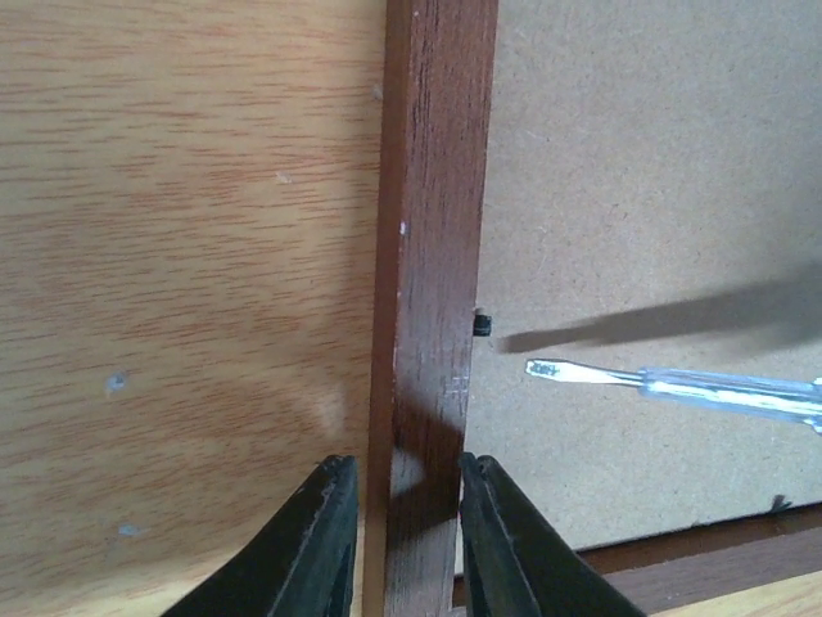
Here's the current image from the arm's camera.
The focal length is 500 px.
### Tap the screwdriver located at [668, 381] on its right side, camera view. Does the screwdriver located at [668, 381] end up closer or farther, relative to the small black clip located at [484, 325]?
closer

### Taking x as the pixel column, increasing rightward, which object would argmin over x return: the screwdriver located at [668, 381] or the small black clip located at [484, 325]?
the small black clip

